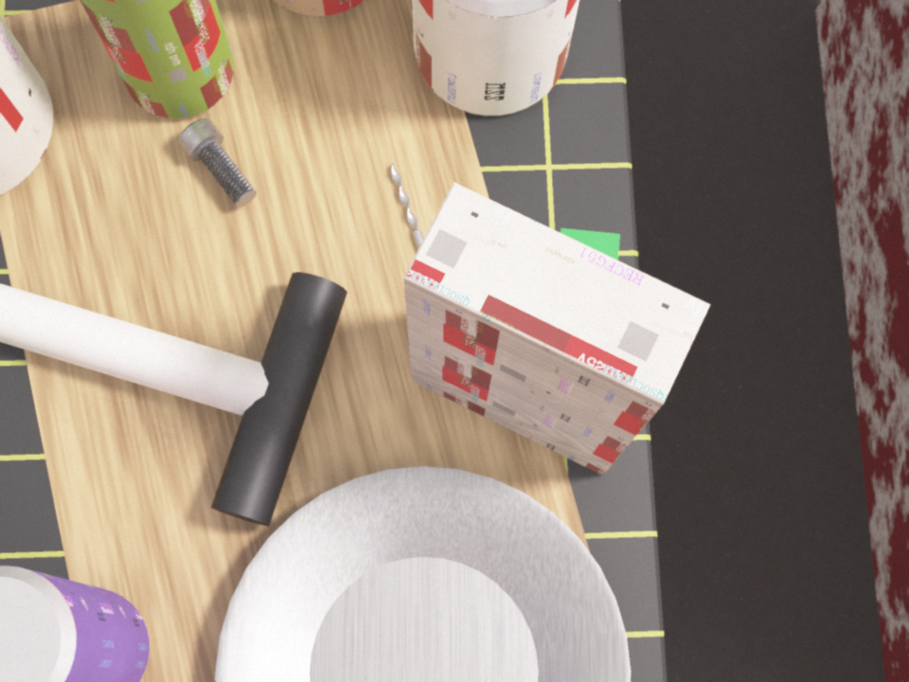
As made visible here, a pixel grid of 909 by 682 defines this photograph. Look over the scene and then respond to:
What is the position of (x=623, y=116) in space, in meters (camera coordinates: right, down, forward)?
(0.081, -0.107, 0.661)

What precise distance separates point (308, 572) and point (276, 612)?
2.1 cm

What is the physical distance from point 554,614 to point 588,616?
1.5 cm

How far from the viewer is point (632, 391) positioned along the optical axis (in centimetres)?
45.9

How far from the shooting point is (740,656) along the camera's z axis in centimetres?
139.2

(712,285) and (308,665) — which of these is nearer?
(308,665)

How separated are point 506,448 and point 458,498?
36mm

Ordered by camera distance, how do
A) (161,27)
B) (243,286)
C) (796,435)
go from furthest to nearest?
(796,435), (243,286), (161,27)

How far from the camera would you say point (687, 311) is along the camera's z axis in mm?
462

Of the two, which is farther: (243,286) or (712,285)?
(712,285)

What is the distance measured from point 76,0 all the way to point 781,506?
979 millimetres

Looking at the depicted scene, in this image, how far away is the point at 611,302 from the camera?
1.516 ft

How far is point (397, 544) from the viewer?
60.5 centimetres

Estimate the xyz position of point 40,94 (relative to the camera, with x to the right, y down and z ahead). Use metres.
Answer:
(-0.189, -0.112, 0.630)

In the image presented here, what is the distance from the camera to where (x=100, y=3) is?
0.543m

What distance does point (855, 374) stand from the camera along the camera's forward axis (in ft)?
4.772

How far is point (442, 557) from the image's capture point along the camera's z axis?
60.7 cm
